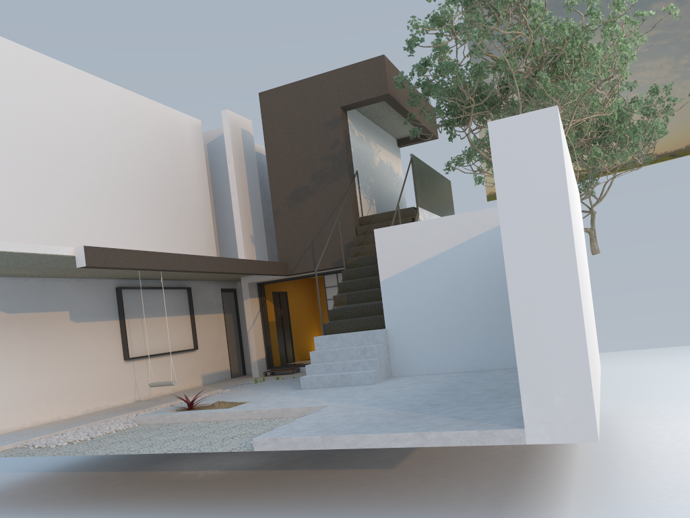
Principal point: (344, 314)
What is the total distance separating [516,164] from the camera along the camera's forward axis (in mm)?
4263

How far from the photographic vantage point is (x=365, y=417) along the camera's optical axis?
18.5 ft

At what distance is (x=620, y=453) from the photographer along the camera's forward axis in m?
6.09

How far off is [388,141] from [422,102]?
1176mm

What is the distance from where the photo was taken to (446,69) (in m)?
9.05

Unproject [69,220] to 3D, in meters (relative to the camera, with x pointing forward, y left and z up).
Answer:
(9.65, 4.46, 1.54)

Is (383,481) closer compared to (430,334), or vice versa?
(383,481)

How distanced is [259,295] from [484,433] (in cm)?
923

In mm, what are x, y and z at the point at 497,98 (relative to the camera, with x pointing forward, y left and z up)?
(10314, -2646, 3750)

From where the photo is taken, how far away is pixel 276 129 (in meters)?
12.0

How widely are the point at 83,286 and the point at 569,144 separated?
11.5m

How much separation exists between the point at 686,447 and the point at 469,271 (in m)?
3.54

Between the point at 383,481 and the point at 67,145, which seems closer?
the point at 383,481

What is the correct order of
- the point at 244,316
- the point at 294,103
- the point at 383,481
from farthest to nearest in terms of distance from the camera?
the point at 244,316 > the point at 294,103 > the point at 383,481

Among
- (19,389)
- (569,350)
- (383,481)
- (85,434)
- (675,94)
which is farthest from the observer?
(675,94)

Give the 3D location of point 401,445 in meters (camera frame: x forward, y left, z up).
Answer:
(4.70, -0.45, -1.03)

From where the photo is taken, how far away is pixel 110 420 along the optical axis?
8475 millimetres

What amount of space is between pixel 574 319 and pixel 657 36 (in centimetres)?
1903

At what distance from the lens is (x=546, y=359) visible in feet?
13.9

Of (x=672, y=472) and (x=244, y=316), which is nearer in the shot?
(x=672, y=472)

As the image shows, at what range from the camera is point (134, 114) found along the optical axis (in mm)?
11327

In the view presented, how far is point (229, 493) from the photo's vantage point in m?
6.37

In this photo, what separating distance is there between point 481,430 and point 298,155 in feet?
28.3
